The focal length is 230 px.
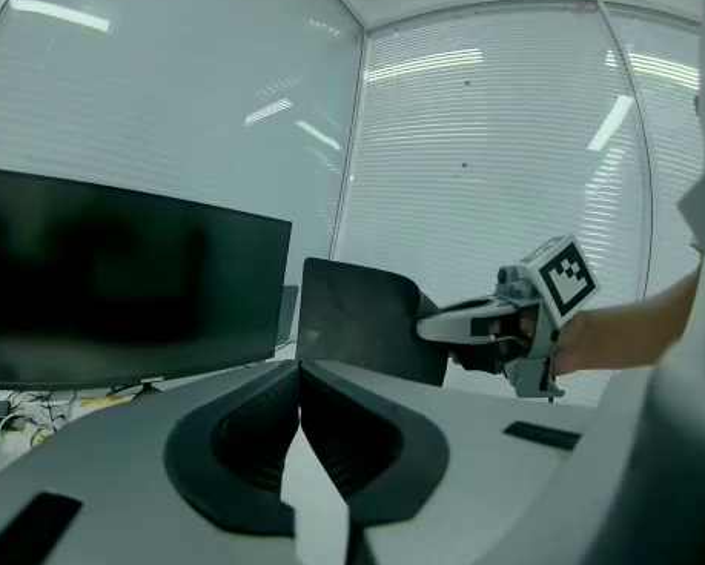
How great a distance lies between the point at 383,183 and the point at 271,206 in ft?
1.553

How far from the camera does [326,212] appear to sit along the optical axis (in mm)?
914

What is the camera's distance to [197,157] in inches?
16.78

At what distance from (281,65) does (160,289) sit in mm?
766

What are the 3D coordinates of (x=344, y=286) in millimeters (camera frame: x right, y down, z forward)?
(-9, 5, 266)

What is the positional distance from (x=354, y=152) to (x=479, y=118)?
52.7 cm

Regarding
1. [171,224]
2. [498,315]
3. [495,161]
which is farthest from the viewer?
[495,161]

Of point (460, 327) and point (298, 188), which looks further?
point (298, 188)

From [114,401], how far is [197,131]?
2.174 feet

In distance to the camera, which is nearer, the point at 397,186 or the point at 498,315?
the point at 498,315

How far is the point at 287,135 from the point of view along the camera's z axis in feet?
2.110

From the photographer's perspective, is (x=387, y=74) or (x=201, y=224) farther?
(x=387, y=74)

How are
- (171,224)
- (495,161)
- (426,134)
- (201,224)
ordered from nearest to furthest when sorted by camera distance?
(171,224)
(201,224)
(495,161)
(426,134)

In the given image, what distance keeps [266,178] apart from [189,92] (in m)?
0.327

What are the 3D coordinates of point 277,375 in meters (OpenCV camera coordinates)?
(-0.029, 0.039, 0.090)

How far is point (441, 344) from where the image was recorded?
25.9 cm

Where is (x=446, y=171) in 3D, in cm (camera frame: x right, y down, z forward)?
(34.9, -38.4, 77.0)

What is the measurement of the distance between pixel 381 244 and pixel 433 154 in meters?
0.397

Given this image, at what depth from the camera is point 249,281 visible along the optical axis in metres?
0.467

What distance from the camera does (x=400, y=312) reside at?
25.9 cm

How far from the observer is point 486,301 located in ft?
0.862

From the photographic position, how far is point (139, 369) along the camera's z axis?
11.85 inches

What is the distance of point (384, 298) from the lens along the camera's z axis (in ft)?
0.858
